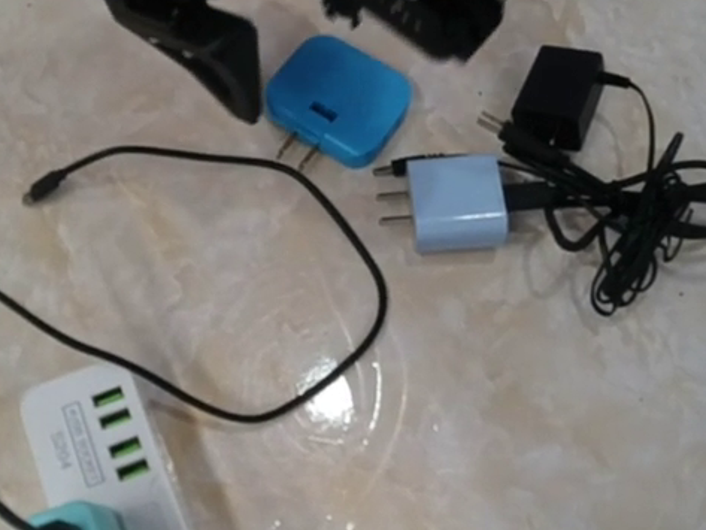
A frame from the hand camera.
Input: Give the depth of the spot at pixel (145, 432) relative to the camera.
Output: 29.0 cm
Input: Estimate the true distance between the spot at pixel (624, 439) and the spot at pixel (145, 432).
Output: 21.2 cm
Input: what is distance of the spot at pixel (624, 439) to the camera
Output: 33.8 cm
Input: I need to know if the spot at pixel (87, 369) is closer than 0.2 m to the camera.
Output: nope
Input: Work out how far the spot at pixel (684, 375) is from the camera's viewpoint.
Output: 35.2 cm
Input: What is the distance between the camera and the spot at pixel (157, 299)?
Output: 34.2 cm
